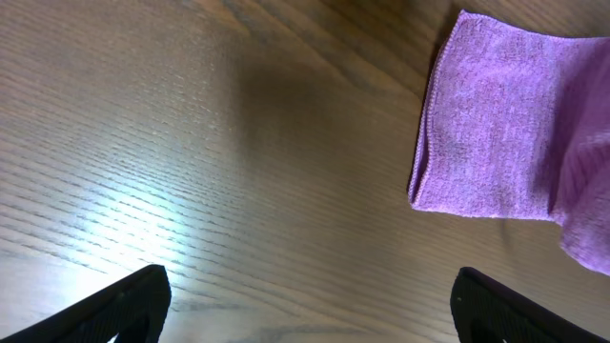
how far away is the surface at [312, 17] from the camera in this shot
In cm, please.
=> Around 21 cm.
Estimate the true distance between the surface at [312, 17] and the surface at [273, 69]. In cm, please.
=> Around 4 cm.
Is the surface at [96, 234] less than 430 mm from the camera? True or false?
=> True.
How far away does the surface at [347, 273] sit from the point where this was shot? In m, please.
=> Around 0.25 m.
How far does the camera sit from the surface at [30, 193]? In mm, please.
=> Around 185 mm.
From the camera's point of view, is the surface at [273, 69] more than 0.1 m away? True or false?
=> True.
